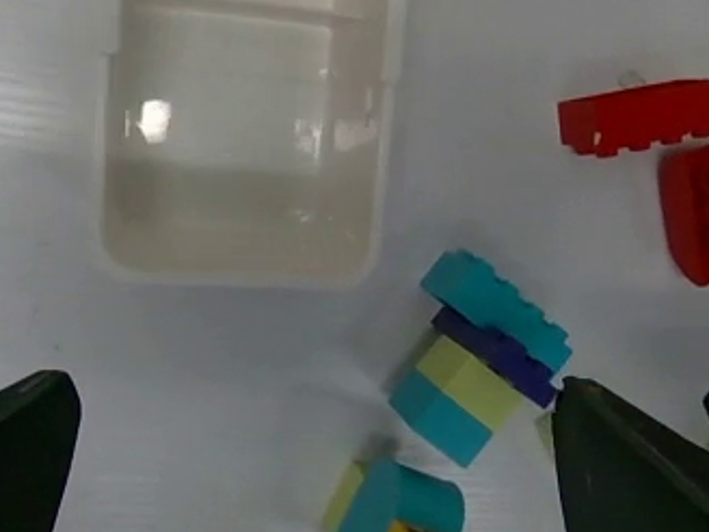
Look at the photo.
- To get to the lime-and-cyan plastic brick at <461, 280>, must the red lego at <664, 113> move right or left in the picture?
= left
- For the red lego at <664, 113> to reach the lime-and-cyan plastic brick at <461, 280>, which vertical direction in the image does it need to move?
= down
